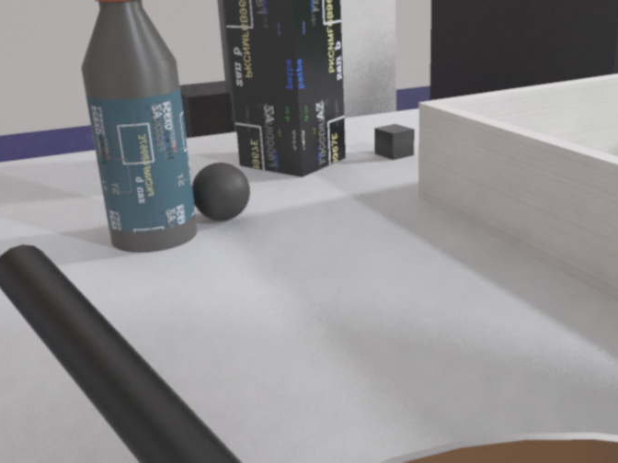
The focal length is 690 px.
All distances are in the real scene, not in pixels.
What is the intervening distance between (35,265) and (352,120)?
1.837 ft

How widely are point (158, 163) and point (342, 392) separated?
21.4cm

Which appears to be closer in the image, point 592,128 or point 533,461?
point 533,461

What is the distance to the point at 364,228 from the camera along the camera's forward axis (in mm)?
489

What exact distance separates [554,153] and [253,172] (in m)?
0.302

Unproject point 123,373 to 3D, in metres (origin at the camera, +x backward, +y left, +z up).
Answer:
(-0.228, 0.060, -0.046)

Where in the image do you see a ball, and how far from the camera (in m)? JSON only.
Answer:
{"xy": [221, 191], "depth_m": 0.491}

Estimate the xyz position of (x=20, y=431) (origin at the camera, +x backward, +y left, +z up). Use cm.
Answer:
(-29.8, 12.1, -8.4)

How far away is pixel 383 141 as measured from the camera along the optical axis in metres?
0.646

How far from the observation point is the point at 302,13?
562 mm

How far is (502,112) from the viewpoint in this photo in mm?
537

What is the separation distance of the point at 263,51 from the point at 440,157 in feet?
0.603

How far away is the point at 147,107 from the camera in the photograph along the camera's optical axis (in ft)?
1.429

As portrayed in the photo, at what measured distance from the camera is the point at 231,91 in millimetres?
2202

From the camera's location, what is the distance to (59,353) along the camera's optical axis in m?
0.247

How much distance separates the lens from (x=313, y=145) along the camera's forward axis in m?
0.608

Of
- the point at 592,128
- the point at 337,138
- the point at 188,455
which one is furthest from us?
the point at 337,138

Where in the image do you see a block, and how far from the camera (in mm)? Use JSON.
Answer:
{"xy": [394, 141], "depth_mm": 635}
